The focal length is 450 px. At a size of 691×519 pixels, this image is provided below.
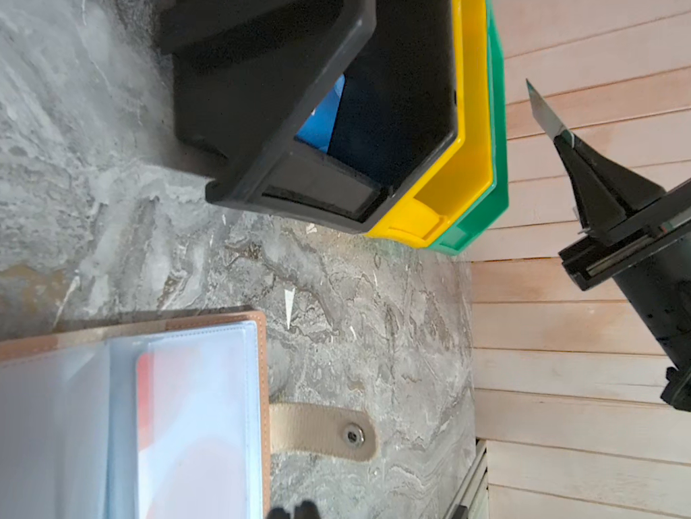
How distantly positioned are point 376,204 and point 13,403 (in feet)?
0.568

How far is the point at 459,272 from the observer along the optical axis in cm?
63.6

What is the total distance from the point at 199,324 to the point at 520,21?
81.3 centimetres

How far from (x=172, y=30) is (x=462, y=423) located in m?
0.583

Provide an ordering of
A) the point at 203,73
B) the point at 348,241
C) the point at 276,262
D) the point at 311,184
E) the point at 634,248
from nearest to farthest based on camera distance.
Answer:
the point at 203,73, the point at 311,184, the point at 276,262, the point at 348,241, the point at 634,248

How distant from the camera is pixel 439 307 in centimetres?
52.7

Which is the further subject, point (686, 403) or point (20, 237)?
point (686, 403)

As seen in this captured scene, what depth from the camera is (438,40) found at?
227 mm

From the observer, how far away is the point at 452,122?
0.735 feet

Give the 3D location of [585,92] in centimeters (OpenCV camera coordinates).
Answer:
(36.4, -23.9, 76.0)

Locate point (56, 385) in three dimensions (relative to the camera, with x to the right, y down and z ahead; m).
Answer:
(-0.074, 0.030, 0.106)

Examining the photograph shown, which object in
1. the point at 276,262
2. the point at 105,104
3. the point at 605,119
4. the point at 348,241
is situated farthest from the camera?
the point at 605,119

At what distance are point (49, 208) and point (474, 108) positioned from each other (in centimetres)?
29.5

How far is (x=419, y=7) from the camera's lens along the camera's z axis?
23.2 centimetres

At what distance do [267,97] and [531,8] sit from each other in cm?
79.6

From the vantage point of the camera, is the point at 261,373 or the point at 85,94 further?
the point at 261,373

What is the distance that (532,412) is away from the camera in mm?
772

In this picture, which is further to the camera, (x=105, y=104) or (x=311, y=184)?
(x=311, y=184)

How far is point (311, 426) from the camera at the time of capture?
20.7cm

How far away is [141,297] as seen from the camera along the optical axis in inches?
5.71

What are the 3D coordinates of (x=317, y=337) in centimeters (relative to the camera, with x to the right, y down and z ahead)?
(-1.8, 4.2, 25.9)

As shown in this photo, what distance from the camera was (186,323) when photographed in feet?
0.527

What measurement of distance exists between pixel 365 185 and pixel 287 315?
0.072 m
